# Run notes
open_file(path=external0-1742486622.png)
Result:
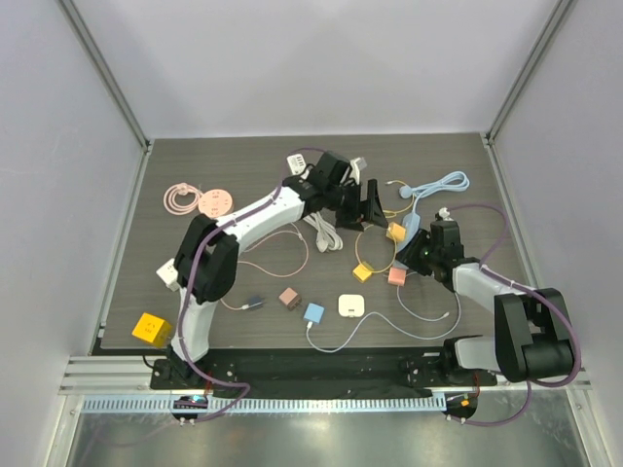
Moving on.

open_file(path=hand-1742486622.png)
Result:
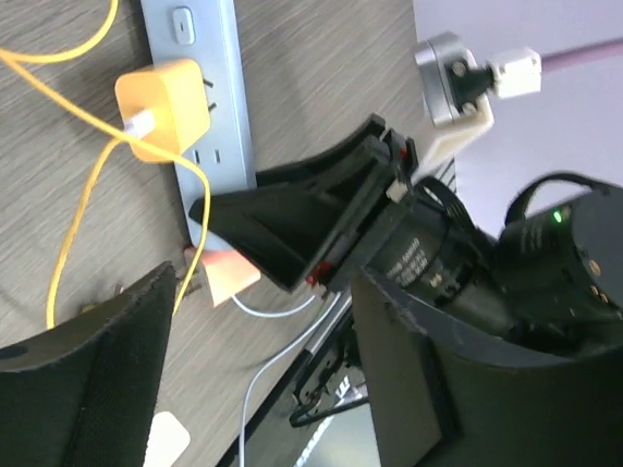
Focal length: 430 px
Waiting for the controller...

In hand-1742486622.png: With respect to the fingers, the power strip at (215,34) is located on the left.
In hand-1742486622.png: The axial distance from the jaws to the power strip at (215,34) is 128 mm.
